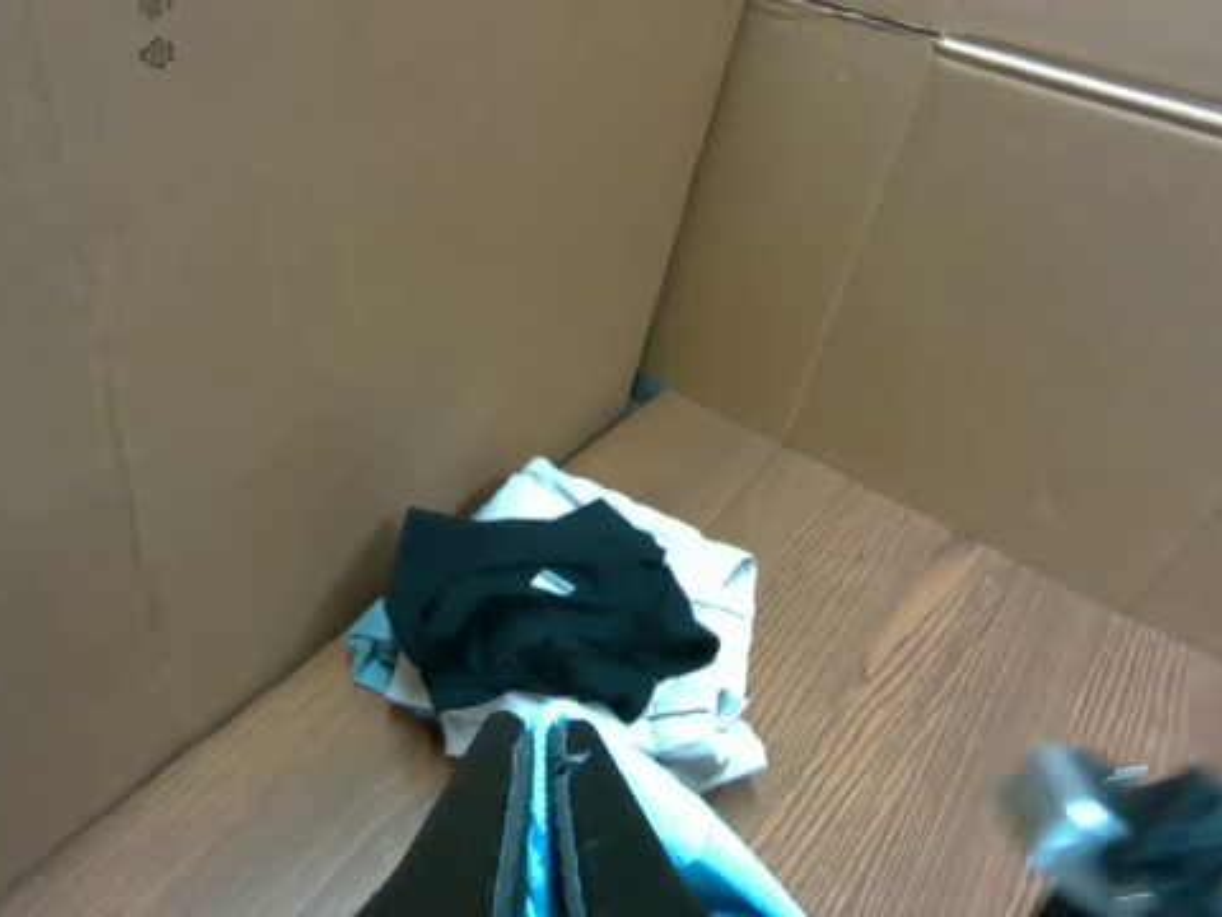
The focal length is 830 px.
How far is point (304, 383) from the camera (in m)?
0.52
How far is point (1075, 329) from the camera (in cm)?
75.2
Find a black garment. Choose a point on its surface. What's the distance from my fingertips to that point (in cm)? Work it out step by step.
Where the fingertips would meet: pixel (532, 753), depth ~ 9.5 cm
Black garment: pixel (495, 638), depth ~ 56.7 cm
Forward = object depth - fingertip depth = 56.7 - 9.5 = 47.2 cm
Right of the fingertips ~ -3.0 cm
Down from the fingertips ~ 8.8 cm
Distance = sqrt(forward**2 + right**2 + down**2) = sqrt(47.2**2 + (-3.0)**2 + 8.8**2) = 48.1 cm
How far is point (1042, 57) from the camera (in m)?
0.68
